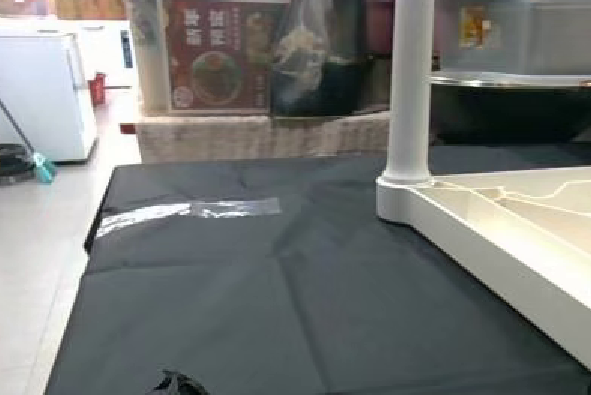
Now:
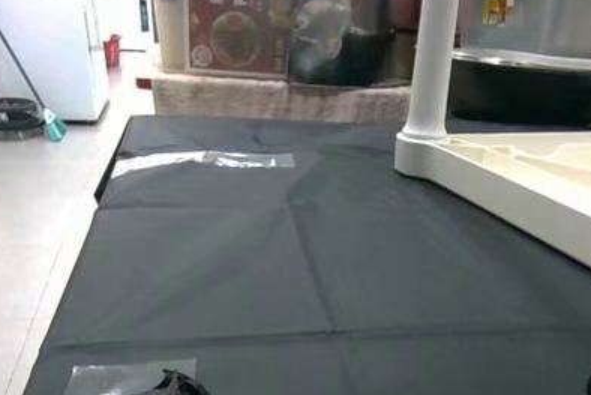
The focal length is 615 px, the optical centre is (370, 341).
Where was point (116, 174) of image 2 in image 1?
[101, 233]
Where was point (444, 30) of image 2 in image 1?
[419, 69]
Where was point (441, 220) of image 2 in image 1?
[432, 258]
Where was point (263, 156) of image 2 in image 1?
[248, 204]
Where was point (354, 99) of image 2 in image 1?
[338, 128]
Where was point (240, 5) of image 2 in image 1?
[218, 44]
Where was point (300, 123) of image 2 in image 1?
[285, 161]
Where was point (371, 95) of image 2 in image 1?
[354, 122]
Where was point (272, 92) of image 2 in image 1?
[255, 127]
